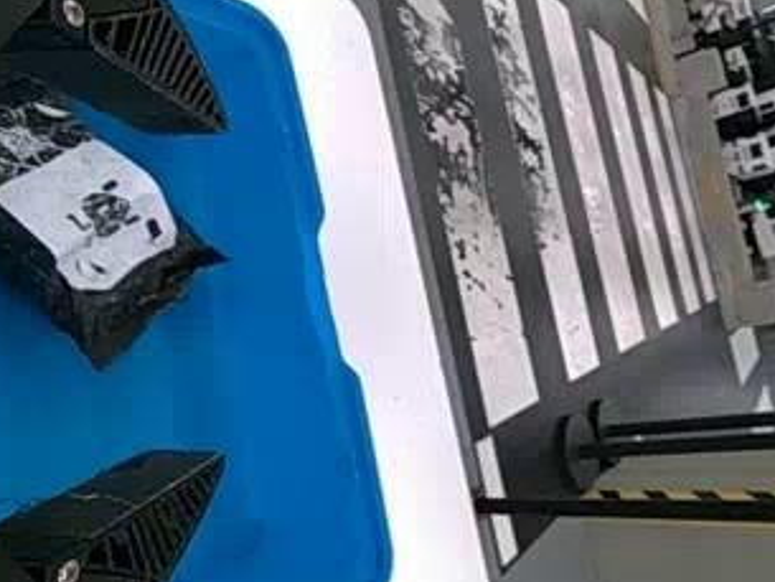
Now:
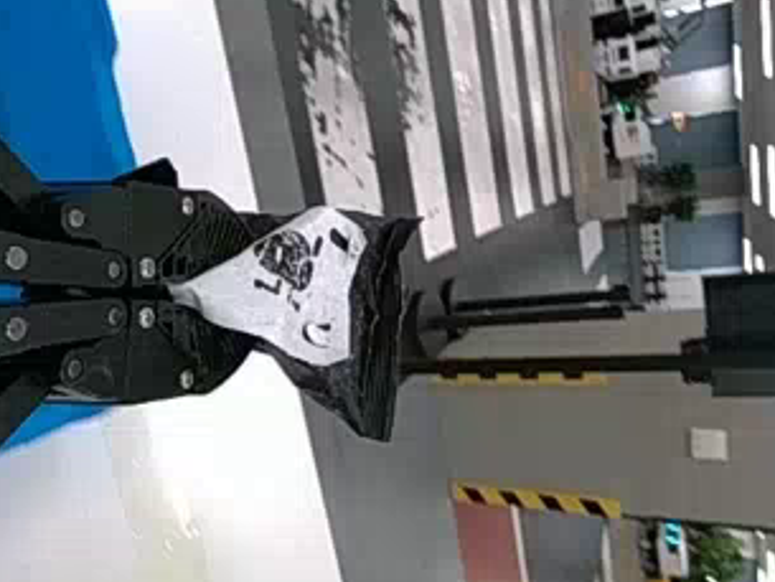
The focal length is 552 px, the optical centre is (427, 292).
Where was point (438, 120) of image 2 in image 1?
[572, 236]
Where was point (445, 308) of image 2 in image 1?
[594, 434]
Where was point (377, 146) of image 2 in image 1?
[514, 267]
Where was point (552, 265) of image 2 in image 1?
[704, 378]
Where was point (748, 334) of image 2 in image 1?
out of view
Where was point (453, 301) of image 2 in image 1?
[602, 425]
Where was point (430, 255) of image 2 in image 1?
[574, 375]
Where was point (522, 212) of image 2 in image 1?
[665, 323]
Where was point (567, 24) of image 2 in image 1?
[691, 130]
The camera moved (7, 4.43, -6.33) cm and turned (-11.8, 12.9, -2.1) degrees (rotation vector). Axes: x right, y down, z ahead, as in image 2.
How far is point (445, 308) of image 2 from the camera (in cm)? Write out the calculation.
Same point in image 1: (594, 434)
Lens distortion: small
Without the rotation = (594, 434) rotated by (11.8, -12.9, 2.1) degrees = (459, 317)
Disparity in x = 459 - 445 = 14 px
Pixels from centre = 459 - 427 = 32 px
Depth = (focal length * move right - pixels from centre * move ahead) / disparity = (552 * 7 - 32 * (-6.33)) / 14 = (3864 - (-202.56)) / 14 = 4066.56 / 14 = 290.5 cm
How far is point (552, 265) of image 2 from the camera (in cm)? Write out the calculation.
Same point in image 1: (704, 378)
Lens distortion: small
Without the rotation = (704, 378) rotated by (11.8, -12.9, 2.1) degrees = (559, 268)
Disparity in x = 559 - 552 = 7 px, too small to triangulate
Estimated depth: about 521.6 cm
